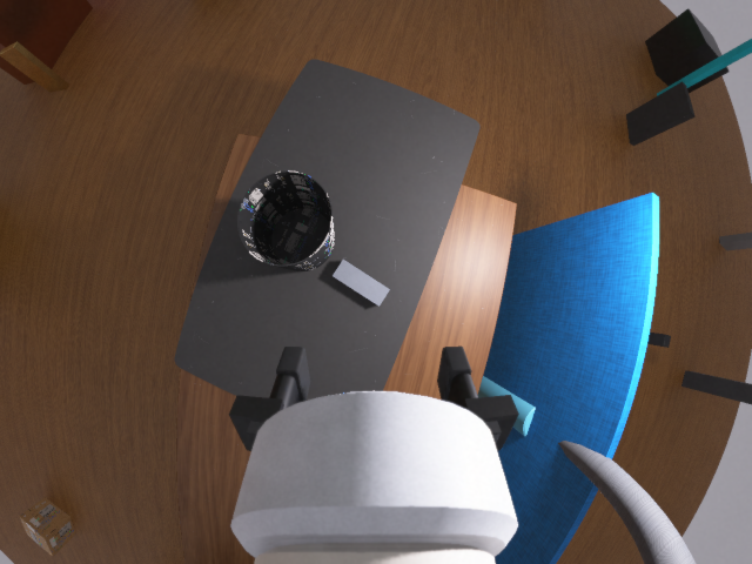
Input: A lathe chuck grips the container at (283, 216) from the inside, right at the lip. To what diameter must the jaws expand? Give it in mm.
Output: 112
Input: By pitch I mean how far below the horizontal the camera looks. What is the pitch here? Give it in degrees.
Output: 84
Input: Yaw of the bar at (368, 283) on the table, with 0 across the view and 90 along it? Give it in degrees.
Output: 33
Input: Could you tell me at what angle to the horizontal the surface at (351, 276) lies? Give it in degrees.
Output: 0
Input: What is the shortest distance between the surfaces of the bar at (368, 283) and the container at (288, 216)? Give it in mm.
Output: 23
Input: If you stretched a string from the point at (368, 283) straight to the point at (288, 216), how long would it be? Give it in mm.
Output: 178
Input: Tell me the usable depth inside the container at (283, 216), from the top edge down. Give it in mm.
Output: 169
